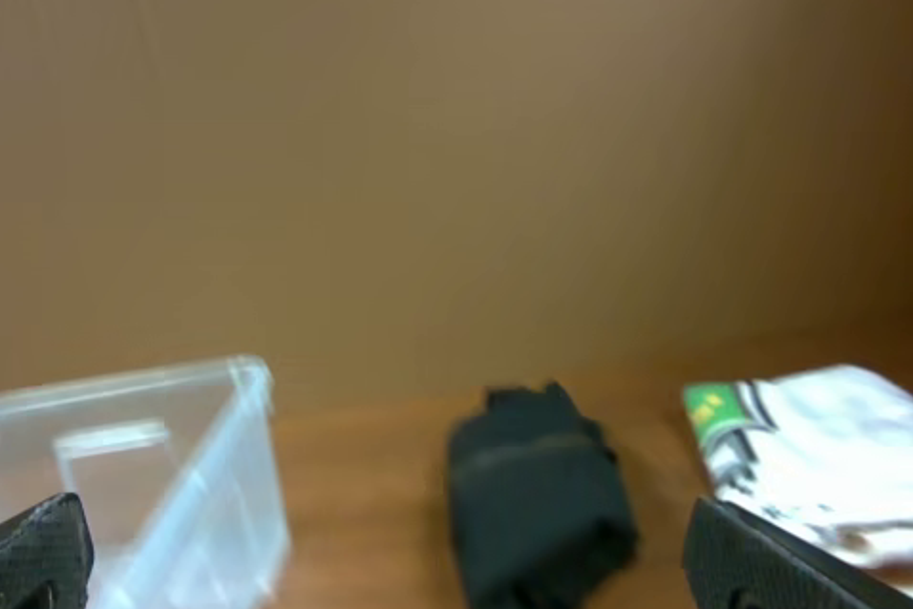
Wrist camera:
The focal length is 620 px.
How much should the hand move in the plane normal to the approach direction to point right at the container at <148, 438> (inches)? Shift 7.6 inches to the left and 8.4 inches down.
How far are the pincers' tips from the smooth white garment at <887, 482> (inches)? It's 15.3 inches.
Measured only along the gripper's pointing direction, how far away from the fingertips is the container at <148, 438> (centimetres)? 30.3 centimetres or so.
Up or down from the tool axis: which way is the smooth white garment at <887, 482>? Go down.
